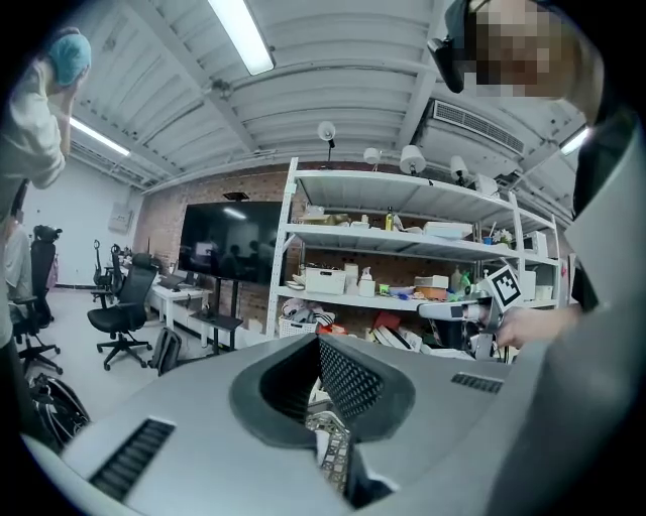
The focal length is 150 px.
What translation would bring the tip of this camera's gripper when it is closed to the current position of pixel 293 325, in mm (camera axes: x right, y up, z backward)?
(-184, -383, -822)

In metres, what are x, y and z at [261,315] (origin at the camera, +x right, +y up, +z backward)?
(-0.680, -0.676, -1.644)

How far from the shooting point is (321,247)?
1.561 m

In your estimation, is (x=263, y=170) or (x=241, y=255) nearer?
(x=241, y=255)

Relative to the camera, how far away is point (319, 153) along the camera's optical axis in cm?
157.8

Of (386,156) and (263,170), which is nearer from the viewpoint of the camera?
(386,156)

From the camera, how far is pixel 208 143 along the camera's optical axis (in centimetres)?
169.4

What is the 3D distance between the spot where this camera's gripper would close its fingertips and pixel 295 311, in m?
0.991

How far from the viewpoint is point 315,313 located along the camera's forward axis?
1.052m

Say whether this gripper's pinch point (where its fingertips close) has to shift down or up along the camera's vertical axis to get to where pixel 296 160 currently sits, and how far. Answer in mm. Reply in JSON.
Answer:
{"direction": "up", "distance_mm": 803}

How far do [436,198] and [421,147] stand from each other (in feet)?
2.506

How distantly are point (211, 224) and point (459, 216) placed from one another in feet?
8.165

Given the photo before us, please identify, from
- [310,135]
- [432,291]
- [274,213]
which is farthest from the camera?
[310,135]

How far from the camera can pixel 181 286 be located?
1.449m

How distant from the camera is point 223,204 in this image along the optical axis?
4.103 ft

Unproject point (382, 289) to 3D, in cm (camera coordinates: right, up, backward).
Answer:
(44.4, -22.9, -104.0)

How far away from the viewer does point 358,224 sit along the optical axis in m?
0.926

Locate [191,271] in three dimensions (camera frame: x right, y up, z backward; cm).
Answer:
(-129.1, -13.6, -125.2)

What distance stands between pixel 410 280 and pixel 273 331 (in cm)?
136.6

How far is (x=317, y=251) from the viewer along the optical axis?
1.574 m

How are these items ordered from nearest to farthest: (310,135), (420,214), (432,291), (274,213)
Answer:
(432,291) < (274,213) < (420,214) < (310,135)

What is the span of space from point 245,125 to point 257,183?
2.702 feet

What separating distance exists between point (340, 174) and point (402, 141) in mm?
1181

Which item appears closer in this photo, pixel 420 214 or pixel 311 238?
pixel 311 238

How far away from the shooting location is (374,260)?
1.503 meters

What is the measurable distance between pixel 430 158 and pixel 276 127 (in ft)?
6.360

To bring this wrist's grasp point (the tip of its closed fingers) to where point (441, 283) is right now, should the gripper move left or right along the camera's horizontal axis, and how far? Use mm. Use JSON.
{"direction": "right", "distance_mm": 833}
